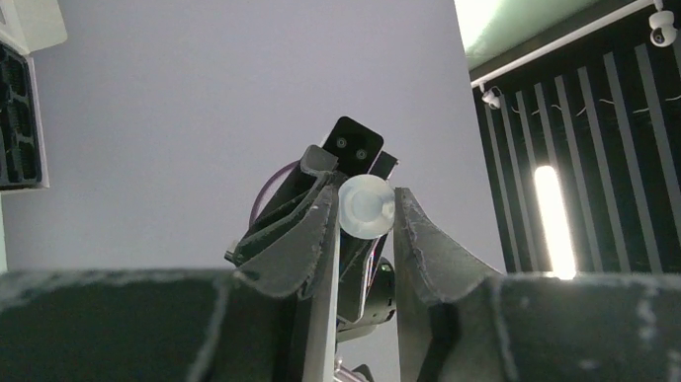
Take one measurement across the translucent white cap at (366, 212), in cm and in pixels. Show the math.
Actual size ≈ 2.1 cm
Endpoints: (366, 175), (366, 239)
Size in pixels = 239 - 175 = 64 px
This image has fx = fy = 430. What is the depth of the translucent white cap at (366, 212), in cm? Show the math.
Distance = focal length · actual size / size in pixels = 430 · 2.1 / 64 = 14.1 cm
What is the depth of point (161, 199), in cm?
75.9
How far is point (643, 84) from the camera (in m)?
1.770
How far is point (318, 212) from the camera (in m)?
0.115
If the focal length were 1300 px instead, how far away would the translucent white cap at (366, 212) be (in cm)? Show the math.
Distance = focal length · actual size / size in pixels = 1300 · 2.1 / 64 = 42.7 cm
